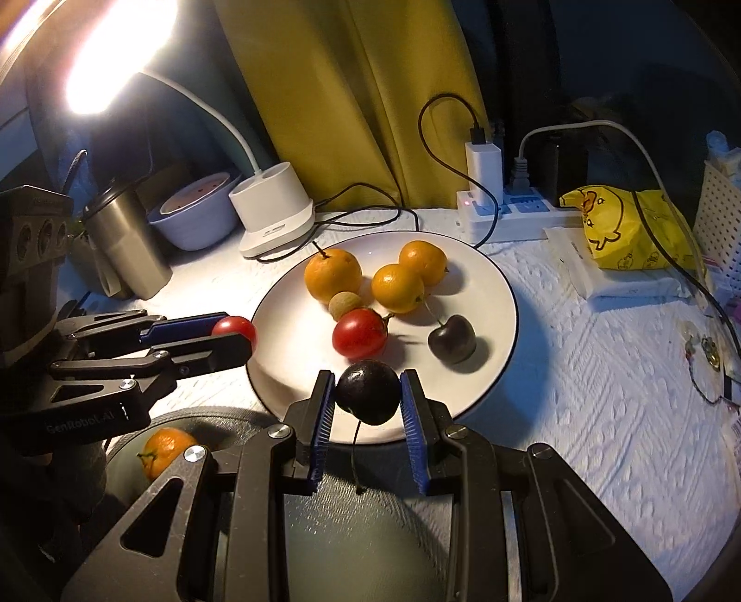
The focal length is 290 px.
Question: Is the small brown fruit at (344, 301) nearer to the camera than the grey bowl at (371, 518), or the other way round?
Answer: the grey bowl

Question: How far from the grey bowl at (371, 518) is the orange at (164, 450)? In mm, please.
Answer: about 120 millimeters

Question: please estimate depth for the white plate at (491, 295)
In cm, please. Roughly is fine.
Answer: about 17 centimeters

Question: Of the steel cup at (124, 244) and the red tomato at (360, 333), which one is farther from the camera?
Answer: the steel cup

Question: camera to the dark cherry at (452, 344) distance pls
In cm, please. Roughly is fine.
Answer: about 15 centimeters

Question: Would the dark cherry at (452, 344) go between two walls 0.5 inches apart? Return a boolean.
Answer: false

